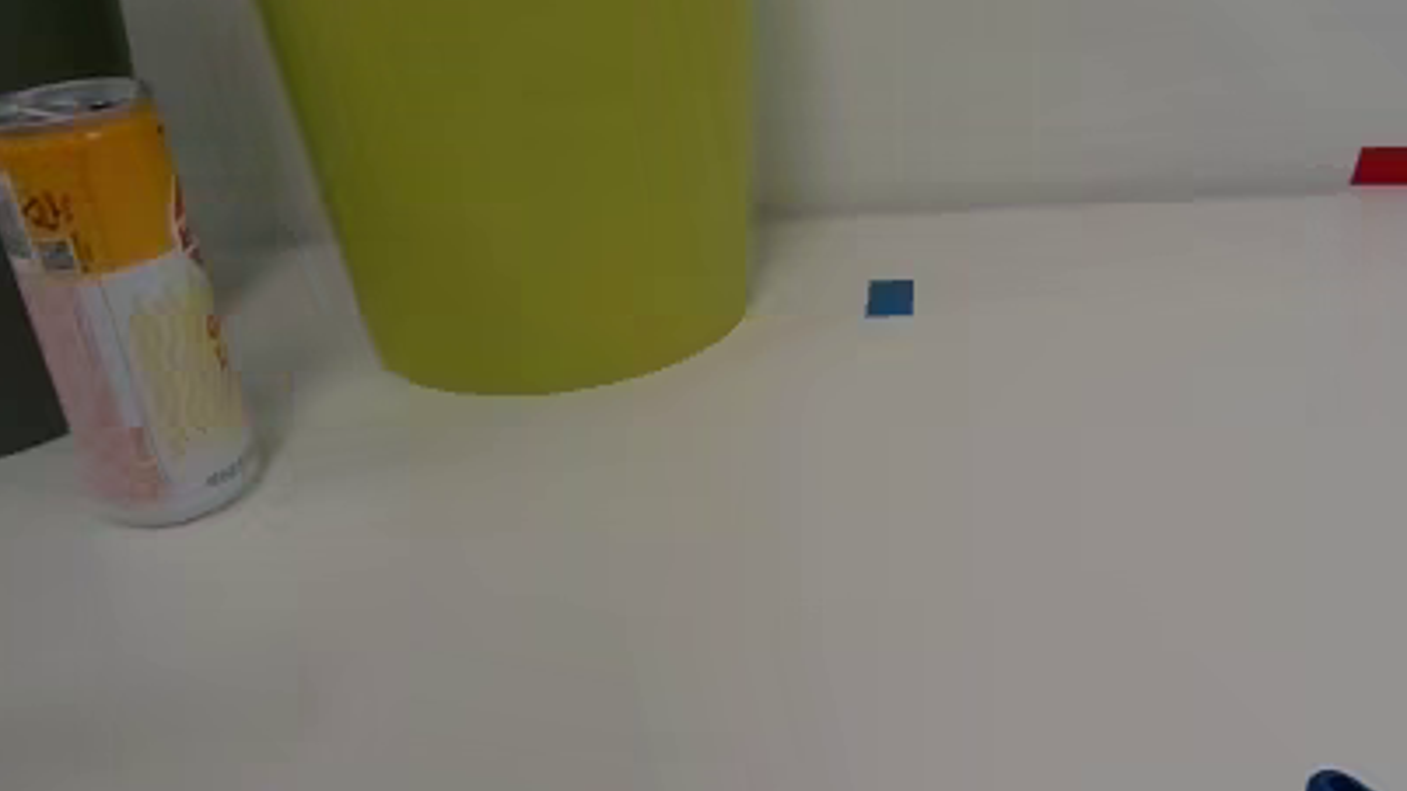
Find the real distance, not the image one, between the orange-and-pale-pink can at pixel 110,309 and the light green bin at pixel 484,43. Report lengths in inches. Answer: 5.6 in
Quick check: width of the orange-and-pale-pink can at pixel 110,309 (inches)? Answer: Around 2.0 in, I'd say.
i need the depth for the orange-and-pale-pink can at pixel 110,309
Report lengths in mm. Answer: 409 mm, roughly.
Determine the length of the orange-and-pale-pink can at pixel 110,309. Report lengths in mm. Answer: I'd say 140 mm.
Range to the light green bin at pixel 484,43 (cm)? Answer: The camera is 44.1 cm from the light green bin at pixel 484,43.
